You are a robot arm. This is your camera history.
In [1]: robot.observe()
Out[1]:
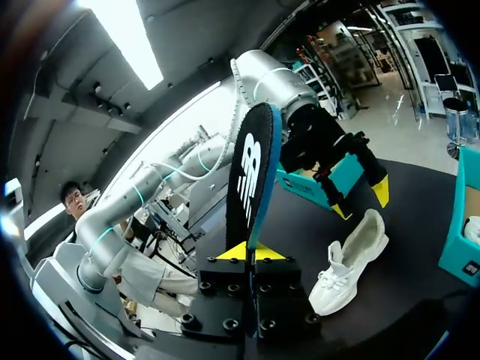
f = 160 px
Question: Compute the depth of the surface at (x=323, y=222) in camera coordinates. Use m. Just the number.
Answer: 0.51

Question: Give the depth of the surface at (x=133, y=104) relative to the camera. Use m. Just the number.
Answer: 2.85

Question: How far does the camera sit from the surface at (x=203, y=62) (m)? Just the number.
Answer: 3.57

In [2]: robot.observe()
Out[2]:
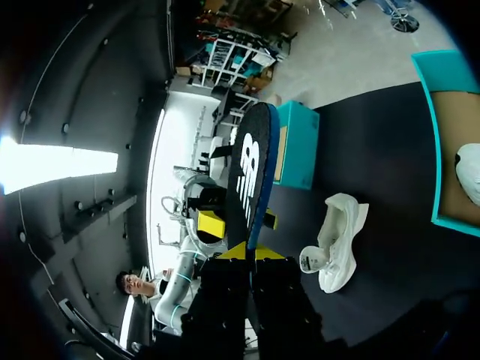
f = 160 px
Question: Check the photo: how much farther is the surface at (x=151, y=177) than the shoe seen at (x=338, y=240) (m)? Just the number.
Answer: 3.82

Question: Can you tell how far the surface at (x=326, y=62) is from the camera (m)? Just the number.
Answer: 1.40

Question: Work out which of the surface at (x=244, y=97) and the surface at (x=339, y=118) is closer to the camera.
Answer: surface at (x=339, y=118)

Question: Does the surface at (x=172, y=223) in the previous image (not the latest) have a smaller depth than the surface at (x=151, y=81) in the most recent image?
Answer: yes

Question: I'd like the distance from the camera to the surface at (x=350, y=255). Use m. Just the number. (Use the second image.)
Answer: 0.33

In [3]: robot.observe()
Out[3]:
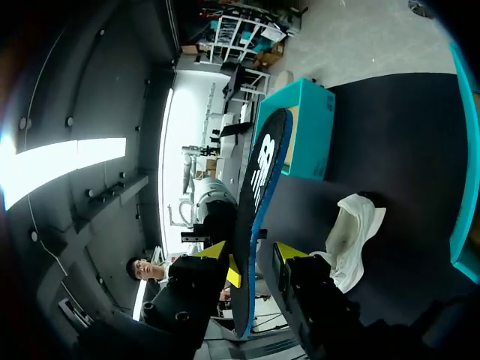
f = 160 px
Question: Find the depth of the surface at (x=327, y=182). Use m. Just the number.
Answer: 0.46

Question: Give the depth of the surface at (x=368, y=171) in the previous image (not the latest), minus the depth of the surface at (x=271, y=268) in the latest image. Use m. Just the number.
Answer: -0.42

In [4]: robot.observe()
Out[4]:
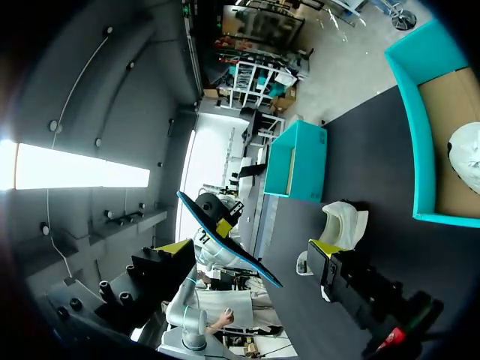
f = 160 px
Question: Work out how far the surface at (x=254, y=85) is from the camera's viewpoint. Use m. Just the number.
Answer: 3.49

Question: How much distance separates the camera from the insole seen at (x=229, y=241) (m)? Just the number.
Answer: 0.27

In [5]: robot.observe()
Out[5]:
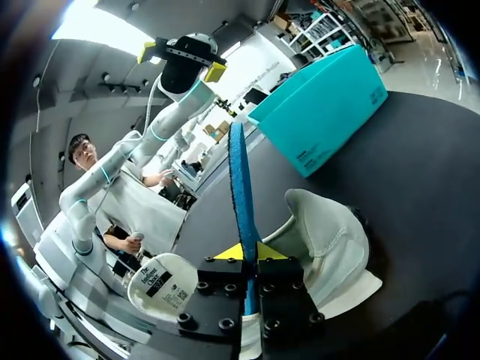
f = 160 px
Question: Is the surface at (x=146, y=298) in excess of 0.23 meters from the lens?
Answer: no

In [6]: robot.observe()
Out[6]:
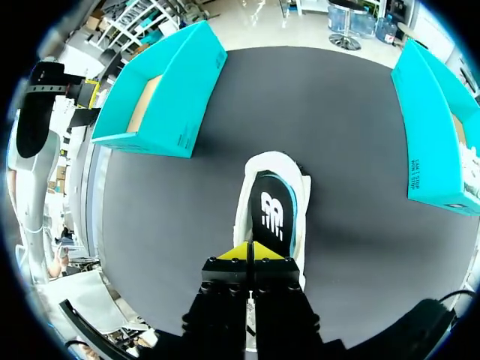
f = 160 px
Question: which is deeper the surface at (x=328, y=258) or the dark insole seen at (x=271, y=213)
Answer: surface at (x=328, y=258)

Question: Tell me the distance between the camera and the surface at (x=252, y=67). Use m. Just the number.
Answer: 0.29

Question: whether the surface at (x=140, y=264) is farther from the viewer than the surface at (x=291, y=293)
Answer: yes

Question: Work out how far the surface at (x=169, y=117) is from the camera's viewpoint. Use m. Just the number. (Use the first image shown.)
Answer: 3.90

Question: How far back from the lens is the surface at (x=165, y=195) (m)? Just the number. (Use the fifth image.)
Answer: 2.11

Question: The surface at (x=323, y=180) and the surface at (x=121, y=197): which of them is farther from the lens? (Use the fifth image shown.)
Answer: surface at (x=121, y=197)

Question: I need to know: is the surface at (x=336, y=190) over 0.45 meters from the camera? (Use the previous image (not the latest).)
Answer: no

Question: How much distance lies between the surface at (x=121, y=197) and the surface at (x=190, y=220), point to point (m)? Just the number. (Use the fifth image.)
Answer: 0.49

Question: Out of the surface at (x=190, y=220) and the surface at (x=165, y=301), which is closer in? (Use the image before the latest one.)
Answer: surface at (x=165, y=301)

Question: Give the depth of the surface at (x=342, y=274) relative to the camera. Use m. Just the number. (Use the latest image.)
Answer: 0.20

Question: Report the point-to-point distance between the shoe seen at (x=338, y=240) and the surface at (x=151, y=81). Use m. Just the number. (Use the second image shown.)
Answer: 5.66

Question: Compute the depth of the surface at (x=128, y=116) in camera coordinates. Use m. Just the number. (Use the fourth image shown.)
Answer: 2.21

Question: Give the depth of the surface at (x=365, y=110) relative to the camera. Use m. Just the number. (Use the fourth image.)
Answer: 0.35

